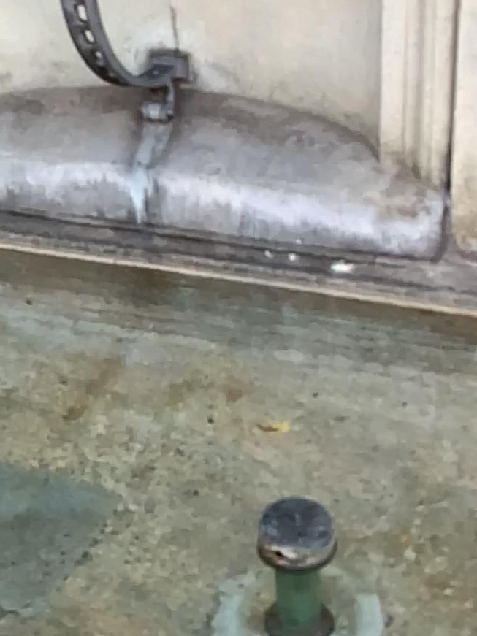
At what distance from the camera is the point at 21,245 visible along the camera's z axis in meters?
1.85

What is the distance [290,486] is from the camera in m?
1.55

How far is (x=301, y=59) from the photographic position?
165cm

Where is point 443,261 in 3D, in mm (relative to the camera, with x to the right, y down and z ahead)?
(287, -79, 1612)

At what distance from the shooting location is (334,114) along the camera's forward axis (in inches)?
65.1

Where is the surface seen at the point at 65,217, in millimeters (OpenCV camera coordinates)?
(-273, -156, 1795)

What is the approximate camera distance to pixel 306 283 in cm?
171

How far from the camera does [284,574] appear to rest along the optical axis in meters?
1.23

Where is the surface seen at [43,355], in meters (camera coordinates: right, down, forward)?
(-0.33, 0.06, 1.97)

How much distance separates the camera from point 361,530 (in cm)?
139

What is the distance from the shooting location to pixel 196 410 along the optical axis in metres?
1.91

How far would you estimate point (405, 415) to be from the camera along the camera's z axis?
1.61m
